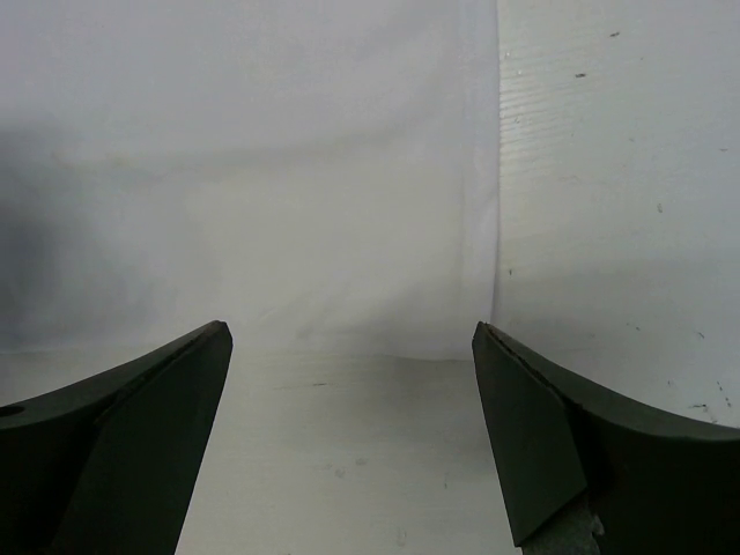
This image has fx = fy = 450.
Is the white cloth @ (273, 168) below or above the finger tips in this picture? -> above
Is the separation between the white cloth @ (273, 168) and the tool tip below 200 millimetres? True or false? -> true
